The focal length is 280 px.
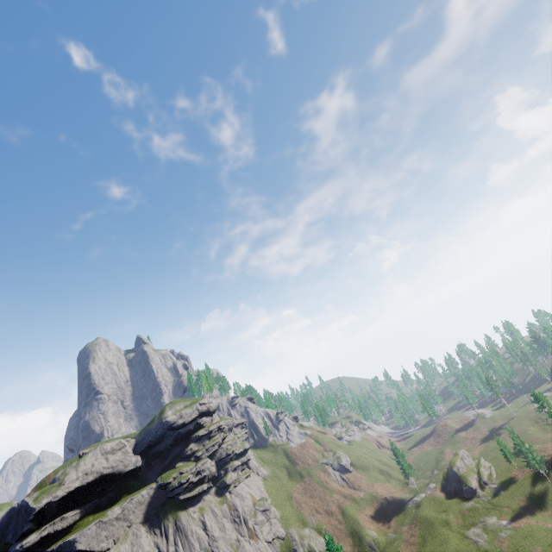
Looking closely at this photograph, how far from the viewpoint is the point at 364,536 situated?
6306 centimetres

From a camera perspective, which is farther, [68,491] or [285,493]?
[285,493]

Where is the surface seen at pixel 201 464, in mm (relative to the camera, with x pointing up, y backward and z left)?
(-47029, -68875, 18618)

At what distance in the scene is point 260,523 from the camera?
64.9m

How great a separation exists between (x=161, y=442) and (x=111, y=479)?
1208cm

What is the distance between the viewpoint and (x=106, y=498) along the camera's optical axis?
61.9 metres

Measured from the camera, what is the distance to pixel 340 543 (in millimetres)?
63125

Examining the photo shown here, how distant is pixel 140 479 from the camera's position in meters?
69.5

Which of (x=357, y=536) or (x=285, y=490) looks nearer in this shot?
(x=357, y=536)

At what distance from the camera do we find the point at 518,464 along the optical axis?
63.2 meters

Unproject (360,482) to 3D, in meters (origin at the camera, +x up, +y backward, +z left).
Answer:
(-59.36, -79.31, -24.17)

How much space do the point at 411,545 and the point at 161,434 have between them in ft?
198

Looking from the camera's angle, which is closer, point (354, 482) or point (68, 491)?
point (68, 491)

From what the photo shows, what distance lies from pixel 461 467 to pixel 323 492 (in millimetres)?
35540

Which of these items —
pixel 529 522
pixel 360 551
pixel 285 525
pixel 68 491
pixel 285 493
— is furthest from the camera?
pixel 285 493

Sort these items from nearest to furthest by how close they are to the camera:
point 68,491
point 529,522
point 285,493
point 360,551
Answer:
1. point 529,522
2. point 68,491
3. point 360,551
4. point 285,493

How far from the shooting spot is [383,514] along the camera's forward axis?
226 feet

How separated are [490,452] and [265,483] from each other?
61.4m

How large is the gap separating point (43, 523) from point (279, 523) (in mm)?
49745

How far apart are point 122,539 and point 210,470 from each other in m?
20.9

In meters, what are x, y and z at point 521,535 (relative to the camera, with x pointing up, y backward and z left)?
(-43.31, -46.12, -41.01)

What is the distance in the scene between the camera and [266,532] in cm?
6378

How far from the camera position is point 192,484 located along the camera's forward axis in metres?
66.1
